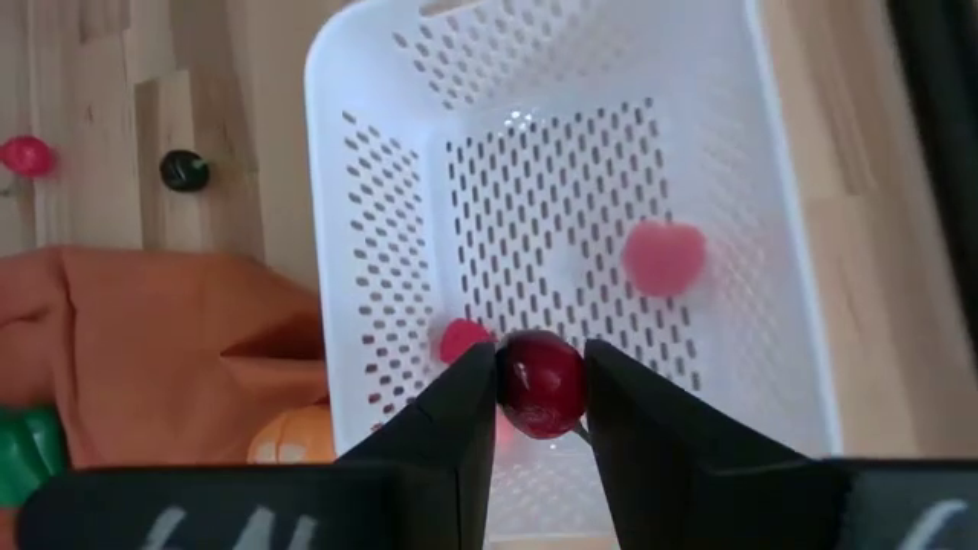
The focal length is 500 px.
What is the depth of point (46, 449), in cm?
28.0
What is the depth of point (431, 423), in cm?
6.8
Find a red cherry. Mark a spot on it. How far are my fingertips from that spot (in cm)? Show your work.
Where the fingertips would meet: at (547, 360), depth ≈ 10.9 cm
Red cherry: at (538, 361), depth ≈ 10.1 cm
Ahead = object depth - fingertip depth = 10.1 - 10.9 = -0.8 cm
Right of the fingertips ≈ -0.3 cm
Down from the fingertips ≈ -0.1 cm
Distance = √(ahead² + right² + down²) = √((-0.8)² + (-0.3)² + (-0.1)²) = 0.9 cm
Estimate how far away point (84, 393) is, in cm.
28.7
